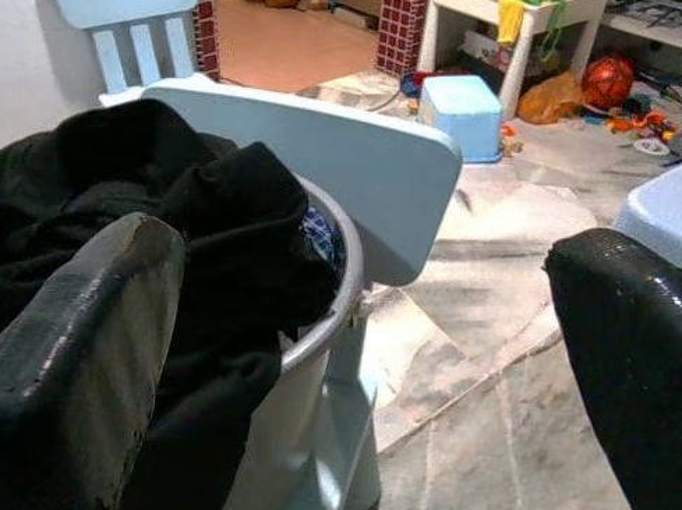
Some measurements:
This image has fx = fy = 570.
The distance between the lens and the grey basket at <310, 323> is 16.8 inches.
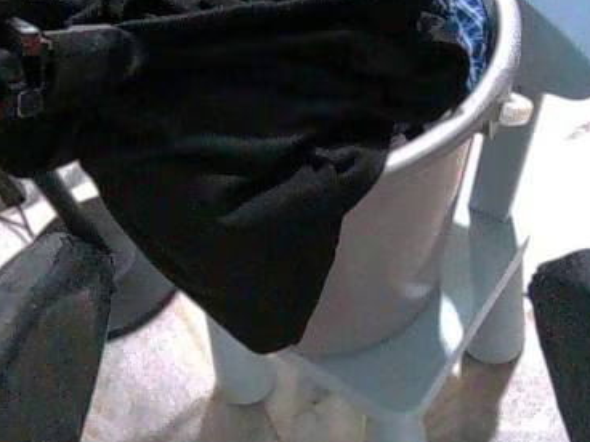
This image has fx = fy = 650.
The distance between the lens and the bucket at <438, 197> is 18.5 inches.
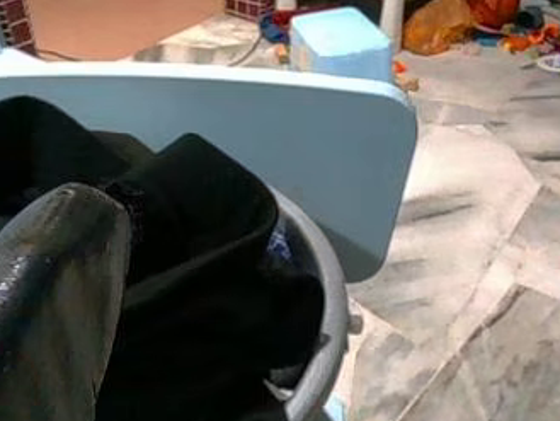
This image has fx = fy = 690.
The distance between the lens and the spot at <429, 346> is 46.2 inches.
